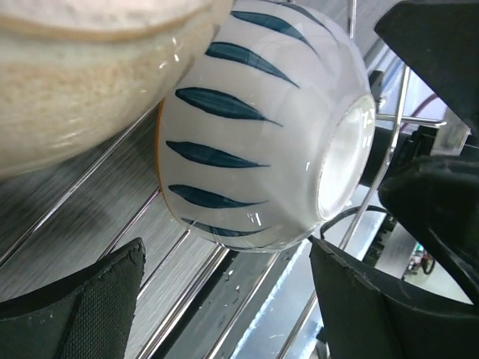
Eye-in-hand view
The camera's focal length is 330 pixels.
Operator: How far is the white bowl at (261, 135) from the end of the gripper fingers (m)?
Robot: 0.058
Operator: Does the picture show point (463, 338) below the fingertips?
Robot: yes
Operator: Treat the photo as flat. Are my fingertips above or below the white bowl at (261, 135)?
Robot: below
